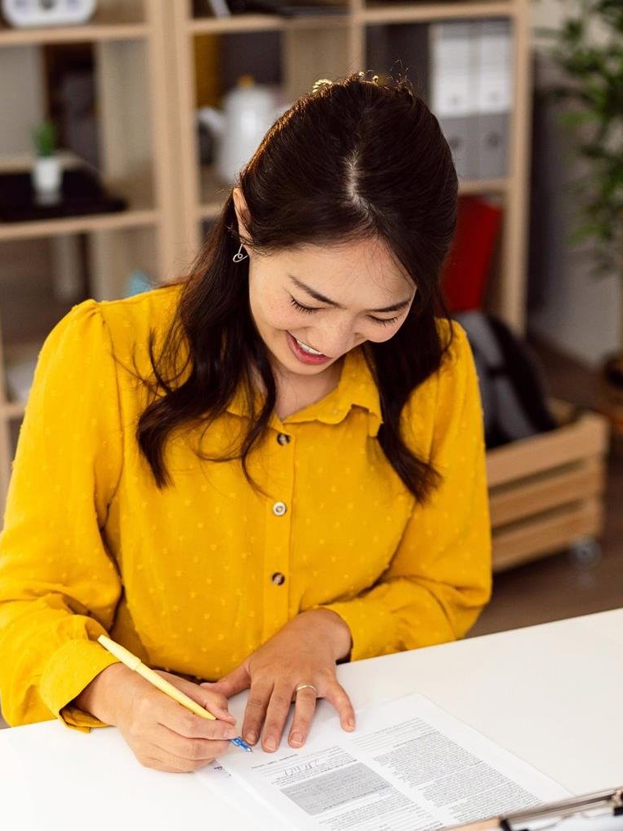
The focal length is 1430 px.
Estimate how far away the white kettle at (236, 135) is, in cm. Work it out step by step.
Edge pixels: (277, 90), (218, 175)
True span ≈ 23.0 cm
Span in the image = √((277 − 218)² + (175 − 90)²) = 103 px
Distance = focal length × true span ÷ span in the image = 1430 × 23.0 ÷ 103 = 319.3 cm
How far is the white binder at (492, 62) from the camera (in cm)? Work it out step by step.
Edge pixels: (494, 21), (494, 114)
True span ≈ 21.0 cm
Span in the image = 114 − 21 = 93 px
Distance = focal length × true span ÷ span in the image = 1430 × 21.0 ÷ 93 = 322.9 cm
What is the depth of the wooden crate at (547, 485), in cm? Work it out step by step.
Edge pixels: (553, 400), (553, 554)
True span ≈ 34.2 cm
Span in the image = 554 − 400 = 154 px
Distance = focal length × true span ÷ span in the image = 1430 × 34.2 ÷ 154 = 317.6 cm
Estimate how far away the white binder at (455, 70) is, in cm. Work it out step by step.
Edge pixels: (452, 23), (453, 116)
True span ≈ 21.2 cm
Span in the image = √((453 − 452)² + (116 − 23)²) = 93 px
Distance = focal length × true span ÷ span in the image = 1430 × 21.2 ÷ 93 = 326.0 cm
